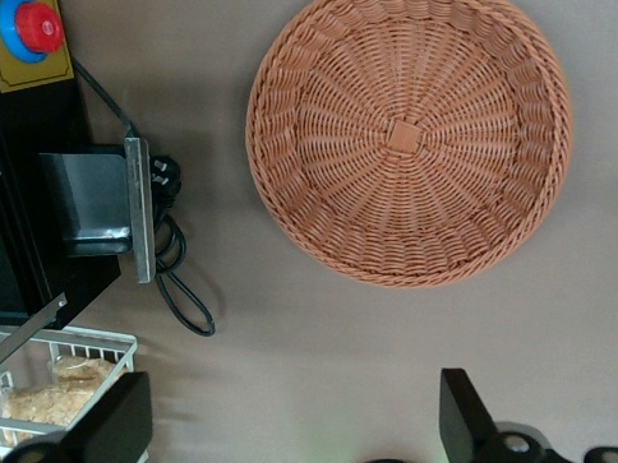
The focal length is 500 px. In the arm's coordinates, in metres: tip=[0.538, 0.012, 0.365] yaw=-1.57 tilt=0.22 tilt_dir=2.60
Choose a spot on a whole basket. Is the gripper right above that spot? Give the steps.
Whole basket: pixel (407, 137)
Where the gripper would land: (388, 139)
Error right in the image: about 0.019 m
Error up in the image: about 0.003 m
Image right, in the arm's axes = (cos(yaw), sin(yaw)) = (cos(-1.57), sin(-1.57)) = (0.001, -1.000)
Image up, in the arm's axes = (-sin(yaw), cos(yaw)) = (1.000, 0.001)
Move = error right * image right + error up * image up = 0.019 * (0.001, -1.000) + 0.003 * (1.000, 0.001) = (0.003, -0.019) m
New position = tip + move = (0.538, 0.012) + (0.003, -0.019) = (0.541, -0.007) m
Length of the move = sqrt(0.003^2 + (-0.019)^2) = 0.019 m
Lined up (within 0.02 m)? 0.019 < 0.02, so yes
